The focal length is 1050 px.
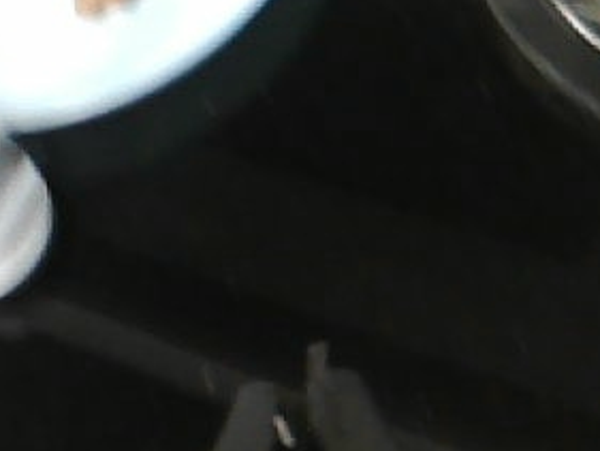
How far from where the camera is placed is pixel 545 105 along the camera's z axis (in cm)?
27.8

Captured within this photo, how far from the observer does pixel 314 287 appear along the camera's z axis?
0.883 feet

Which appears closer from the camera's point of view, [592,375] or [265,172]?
[592,375]

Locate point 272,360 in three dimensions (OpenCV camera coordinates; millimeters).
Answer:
(-7, 33, 264)

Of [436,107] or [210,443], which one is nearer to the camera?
[210,443]

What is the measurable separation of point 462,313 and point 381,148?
0.160 ft

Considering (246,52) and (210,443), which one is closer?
(210,443)

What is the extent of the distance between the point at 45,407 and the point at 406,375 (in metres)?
0.090

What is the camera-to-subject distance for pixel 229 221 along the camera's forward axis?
277 mm

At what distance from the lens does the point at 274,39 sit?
0.293 metres

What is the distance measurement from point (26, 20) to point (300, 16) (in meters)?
0.077

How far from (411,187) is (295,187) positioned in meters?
0.030

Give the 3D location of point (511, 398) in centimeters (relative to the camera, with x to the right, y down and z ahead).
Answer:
(5.1, 4.1, 25.6)

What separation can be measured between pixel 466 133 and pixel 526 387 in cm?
6.8

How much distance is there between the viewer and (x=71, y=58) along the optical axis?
0.289m

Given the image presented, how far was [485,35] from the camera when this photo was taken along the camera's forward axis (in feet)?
0.939

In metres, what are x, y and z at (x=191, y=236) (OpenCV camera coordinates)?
(-0.029, 0.003, 0.276)

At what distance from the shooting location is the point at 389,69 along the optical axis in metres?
0.287

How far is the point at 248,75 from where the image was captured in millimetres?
290

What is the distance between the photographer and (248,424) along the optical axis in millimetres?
102

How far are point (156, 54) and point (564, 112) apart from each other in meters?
0.110
